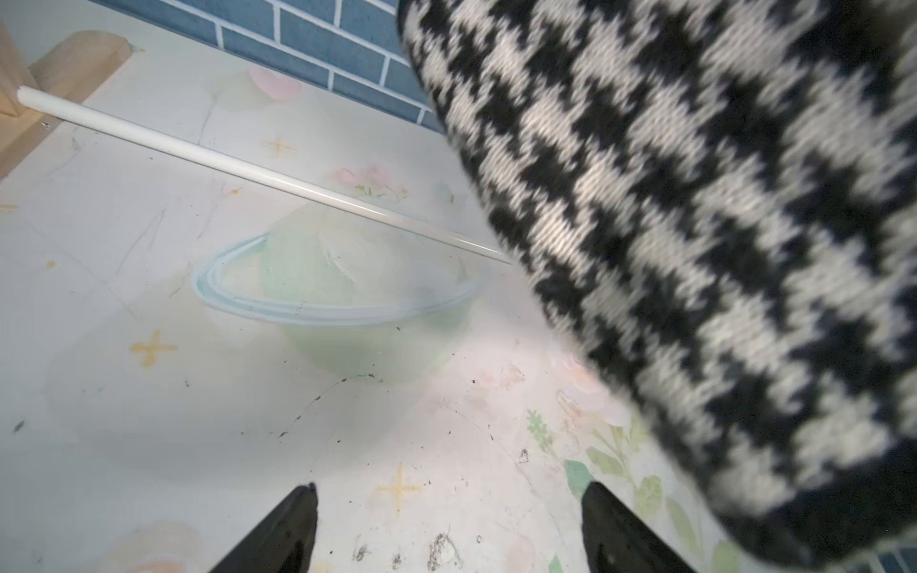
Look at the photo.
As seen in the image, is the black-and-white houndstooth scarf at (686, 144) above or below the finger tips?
above
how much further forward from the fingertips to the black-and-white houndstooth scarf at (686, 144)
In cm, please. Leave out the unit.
2.4
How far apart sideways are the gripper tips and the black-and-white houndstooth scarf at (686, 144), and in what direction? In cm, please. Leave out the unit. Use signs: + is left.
-5.8
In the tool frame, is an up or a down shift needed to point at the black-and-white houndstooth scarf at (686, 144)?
up
